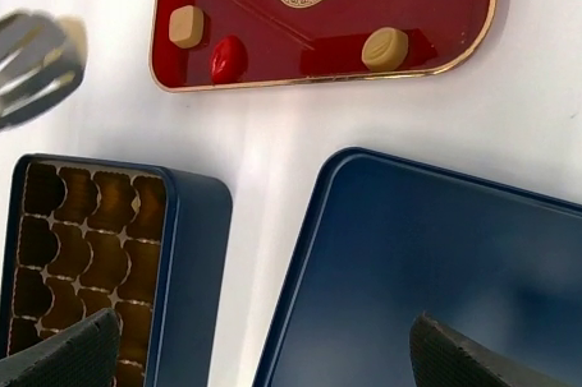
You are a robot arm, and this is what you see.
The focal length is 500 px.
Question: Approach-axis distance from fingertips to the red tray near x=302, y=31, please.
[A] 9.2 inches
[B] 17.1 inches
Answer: [A] 9.2 inches

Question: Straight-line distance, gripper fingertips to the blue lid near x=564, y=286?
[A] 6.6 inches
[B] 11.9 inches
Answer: [A] 6.6 inches

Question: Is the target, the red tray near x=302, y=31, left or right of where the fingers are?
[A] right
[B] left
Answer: [A] right

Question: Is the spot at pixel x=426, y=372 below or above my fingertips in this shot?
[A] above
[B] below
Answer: [B] below

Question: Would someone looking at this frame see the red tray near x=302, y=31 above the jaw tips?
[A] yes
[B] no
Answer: [A] yes

